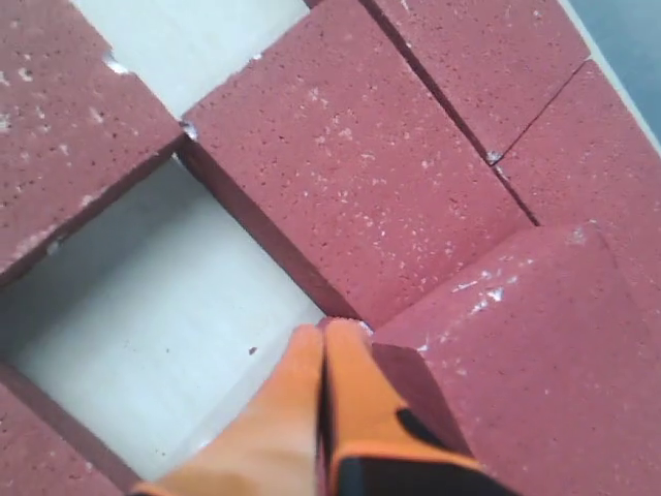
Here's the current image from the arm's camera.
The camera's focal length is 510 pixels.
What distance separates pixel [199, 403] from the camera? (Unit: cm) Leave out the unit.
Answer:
26.0
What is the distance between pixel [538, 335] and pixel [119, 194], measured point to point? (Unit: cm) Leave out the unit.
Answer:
20.3
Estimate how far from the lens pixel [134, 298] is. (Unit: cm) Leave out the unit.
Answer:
25.3
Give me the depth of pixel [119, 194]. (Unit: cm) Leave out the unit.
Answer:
24.1
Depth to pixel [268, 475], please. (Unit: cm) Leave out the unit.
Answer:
6.2
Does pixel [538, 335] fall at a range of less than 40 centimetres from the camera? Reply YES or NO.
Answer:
YES
